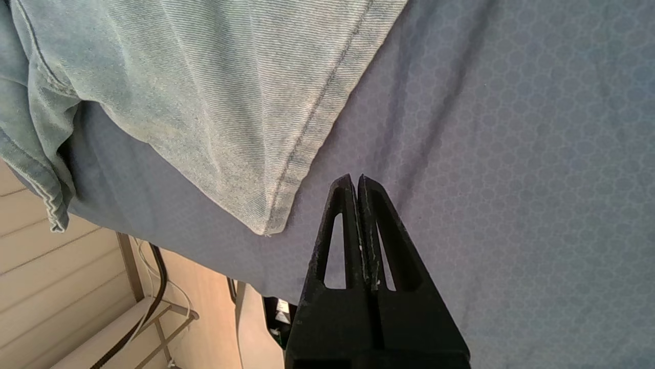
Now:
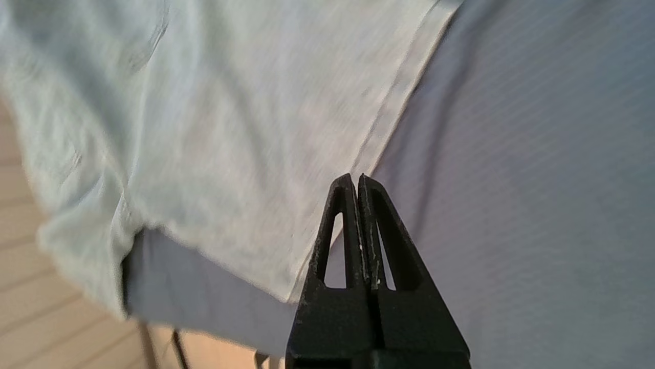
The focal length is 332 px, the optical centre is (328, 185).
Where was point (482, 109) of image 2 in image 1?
out of view
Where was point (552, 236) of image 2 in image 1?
[629, 185]
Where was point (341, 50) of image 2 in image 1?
out of view
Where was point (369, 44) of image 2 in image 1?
out of view
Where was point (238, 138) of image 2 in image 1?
out of view
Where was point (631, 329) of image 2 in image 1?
out of view
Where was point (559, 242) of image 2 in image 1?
[636, 196]
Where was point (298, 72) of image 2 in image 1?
out of view
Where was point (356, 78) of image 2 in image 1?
out of view
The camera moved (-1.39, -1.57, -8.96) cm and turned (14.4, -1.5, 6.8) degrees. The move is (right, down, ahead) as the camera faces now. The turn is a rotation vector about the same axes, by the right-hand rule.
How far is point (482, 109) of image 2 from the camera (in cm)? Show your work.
Same point in image 1: out of view, so can't triangulate
Estimated depth ≈ 24.7 cm
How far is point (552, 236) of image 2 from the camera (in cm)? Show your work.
Same point in image 1: (629, 185)
Lens distortion: small
With the camera's turn undone = (629, 185) rotated by (-14.4, 1.5, -6.8) degrees = (654, 233)
Parallax in x = 654 − 552 = 102 px
Pixels from centre = 654 − 328 = 326 px
Depth = (focal length × move right − pixels from centre × move ahead) ÷ parallax = (332 × (-1.39) − 326 × (-8.96)) ÷ 102 = (-461.48 − (-2920.96)) ÷ 102 = 2459.48 ÷ 102 = 24.1 cm
